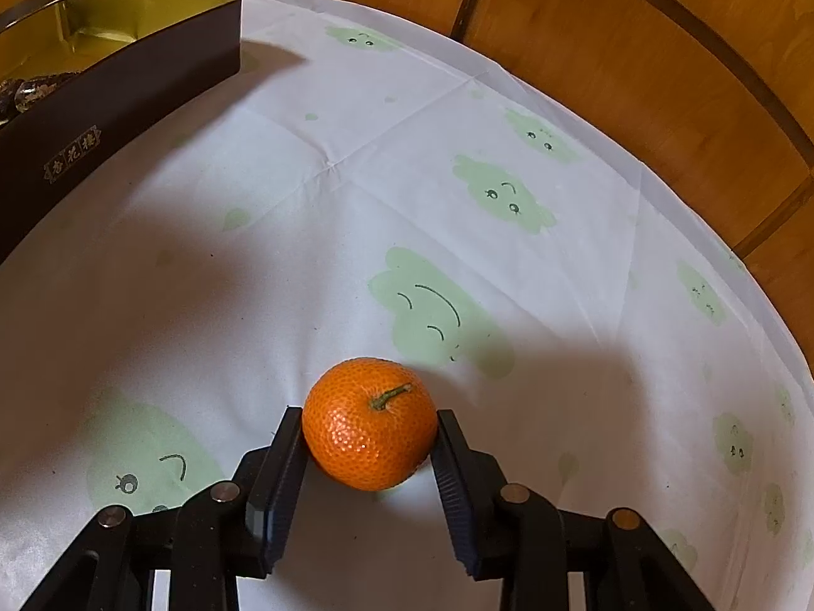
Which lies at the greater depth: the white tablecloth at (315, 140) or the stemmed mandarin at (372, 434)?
the white tablecloth

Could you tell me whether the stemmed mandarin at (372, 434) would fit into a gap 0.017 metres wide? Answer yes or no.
no

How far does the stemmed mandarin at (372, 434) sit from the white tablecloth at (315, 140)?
about 15.8 centimetres

